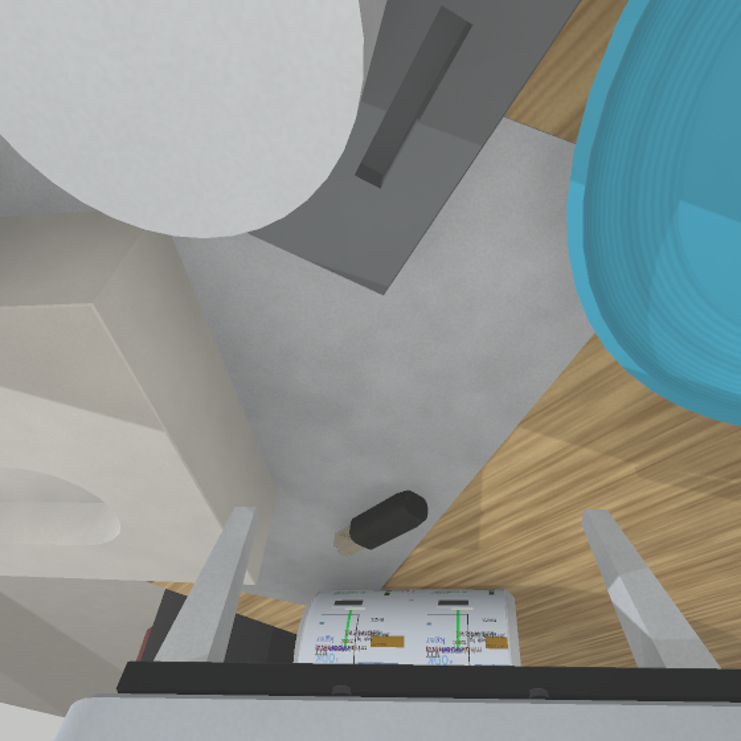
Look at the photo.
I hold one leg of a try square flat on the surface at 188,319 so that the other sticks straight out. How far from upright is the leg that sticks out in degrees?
approximately 90°
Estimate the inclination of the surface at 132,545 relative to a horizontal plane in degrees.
approximately 0°
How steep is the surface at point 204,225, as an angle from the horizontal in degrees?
approximately 0°
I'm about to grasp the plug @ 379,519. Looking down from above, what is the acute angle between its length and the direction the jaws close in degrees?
approximately 50°
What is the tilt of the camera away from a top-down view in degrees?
approximately 46°
